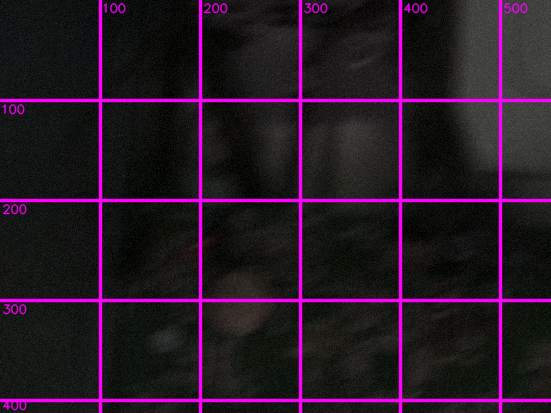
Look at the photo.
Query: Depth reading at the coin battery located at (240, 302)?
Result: approx. 21.2 cm
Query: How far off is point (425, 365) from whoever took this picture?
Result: approx. 21.2 cm
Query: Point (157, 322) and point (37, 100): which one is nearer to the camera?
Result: point (37, 100)
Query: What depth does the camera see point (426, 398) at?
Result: approx. 21.1 cm
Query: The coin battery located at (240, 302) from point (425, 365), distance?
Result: approx. 6.3 cm
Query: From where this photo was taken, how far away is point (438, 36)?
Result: approx. 15.1 cm
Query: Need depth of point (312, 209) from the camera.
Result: approx. 23.2 cm
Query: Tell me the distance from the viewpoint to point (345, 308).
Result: approx. 21.5 cm
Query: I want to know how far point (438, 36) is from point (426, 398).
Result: approx. 11.9 cm
